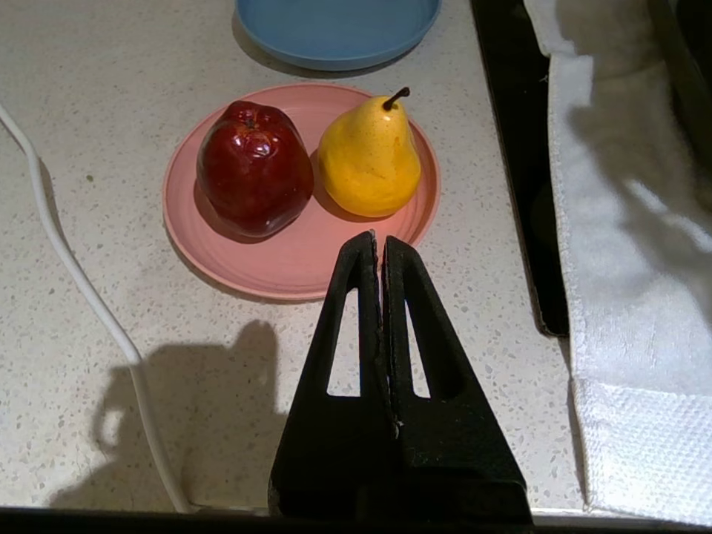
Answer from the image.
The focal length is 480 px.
The width across the yellow pear works out to 0.066 m.
The red apple is approximately 0.068 m in width.
Relative to the camera, the yellow pear sits at a depth of 0.314 m.
Measured point to point, the red apple @ (254,165) and the pink plate @ (277,268) are 0.077 m apart.
